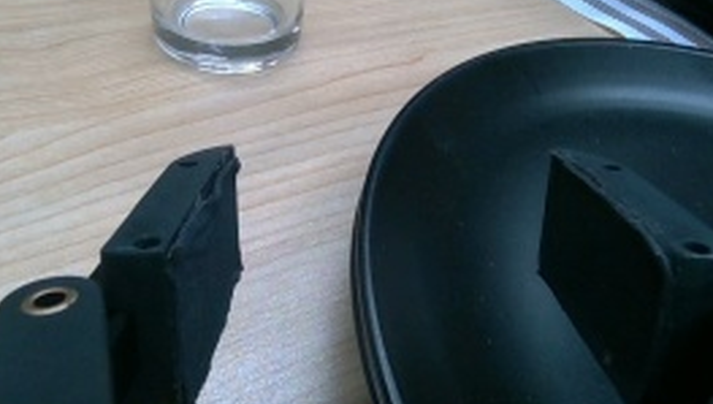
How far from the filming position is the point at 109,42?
0.217 metres

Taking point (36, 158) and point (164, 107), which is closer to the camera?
point (36, 158)

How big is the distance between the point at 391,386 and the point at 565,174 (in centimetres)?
4.2

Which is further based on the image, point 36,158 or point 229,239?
point 36,158

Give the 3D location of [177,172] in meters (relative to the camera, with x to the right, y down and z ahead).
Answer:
(-0.026, -0.004, 0.086)

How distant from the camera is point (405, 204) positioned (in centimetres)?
13.5

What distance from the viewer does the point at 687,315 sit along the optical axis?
0.070m

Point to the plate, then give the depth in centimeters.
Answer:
[708,131], 20.0 centimeters

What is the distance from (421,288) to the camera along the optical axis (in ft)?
0.417

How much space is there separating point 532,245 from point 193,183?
0.109m

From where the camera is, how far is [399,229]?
0.129m

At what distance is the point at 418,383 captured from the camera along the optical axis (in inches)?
4.14

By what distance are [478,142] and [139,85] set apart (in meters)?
0.117

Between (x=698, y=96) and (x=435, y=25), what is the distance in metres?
0.111

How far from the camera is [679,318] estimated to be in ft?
0.229

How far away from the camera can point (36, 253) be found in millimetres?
145

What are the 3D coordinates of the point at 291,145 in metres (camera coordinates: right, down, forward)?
(-0.021, -0.019, 0.191)
